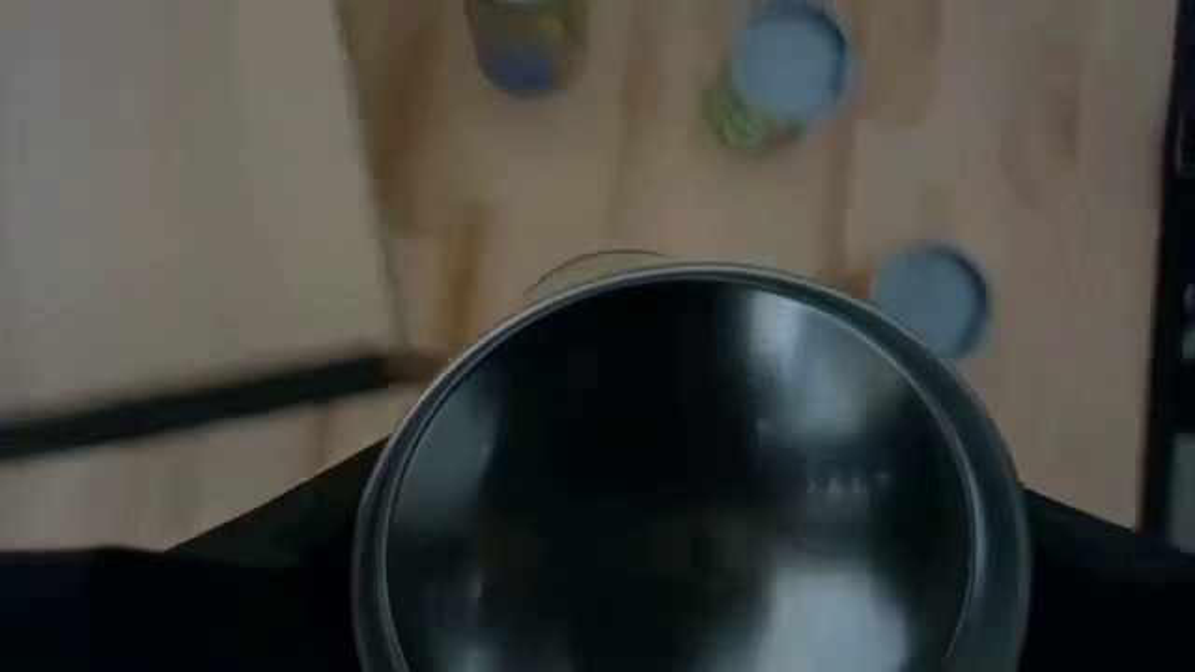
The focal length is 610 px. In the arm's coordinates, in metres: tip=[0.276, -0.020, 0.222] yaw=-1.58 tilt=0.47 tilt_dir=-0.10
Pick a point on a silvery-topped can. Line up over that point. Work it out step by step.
Silvery-topped can: at (787, 77)
Where the gripper would land: (601, 426)
Error right in the picture ≈ 0.092 m
Error up in the picture ≈ 0.176 m
Picture right, in the arm's axes = (cos(yaw), sin(yaw)) = (cos(-1.58), sin(-1.58)) = (-0.009, -1.000)
Picture up, in the arm's axes = (-sin(yaw), cos(yaw)) = (1.000, -0.009)
Move = error right * picture right + error up * picture up = 0.092 * (-0.009, -1.000) + 0.176 * (1.000, -0.009) = (0.175, -0.094) m
New position = tip + move = (0.276, -0.020) + (0.175, -0.094) = (0.451, -0.114) m
Distance to move = sqrt(0.175^2 + (-0.094)^2) = 0.199 m
Lined up to begin with (within 0.02 m)? 0.199 >= 0.02, so no
